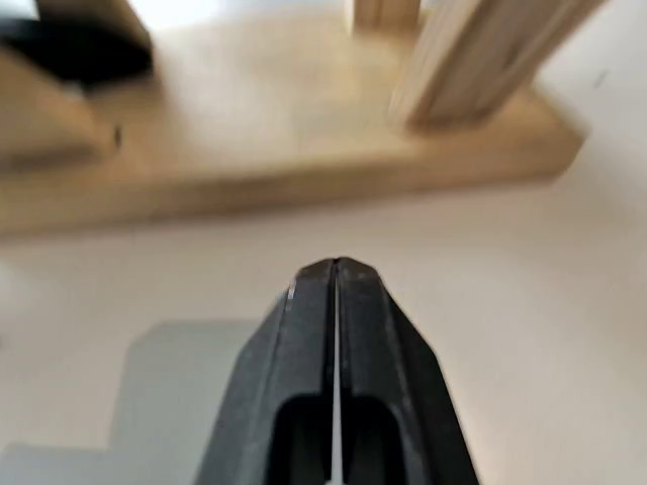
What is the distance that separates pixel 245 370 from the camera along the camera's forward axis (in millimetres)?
57

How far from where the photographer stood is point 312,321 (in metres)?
0.063

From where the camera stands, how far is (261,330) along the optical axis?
63 millimetres

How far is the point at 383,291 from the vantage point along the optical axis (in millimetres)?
70

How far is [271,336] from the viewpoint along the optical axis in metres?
0.061

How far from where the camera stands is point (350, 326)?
6.2 centimetres

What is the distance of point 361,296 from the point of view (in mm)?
68

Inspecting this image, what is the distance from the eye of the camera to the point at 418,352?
0.196 feet

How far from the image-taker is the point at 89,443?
0.096 m
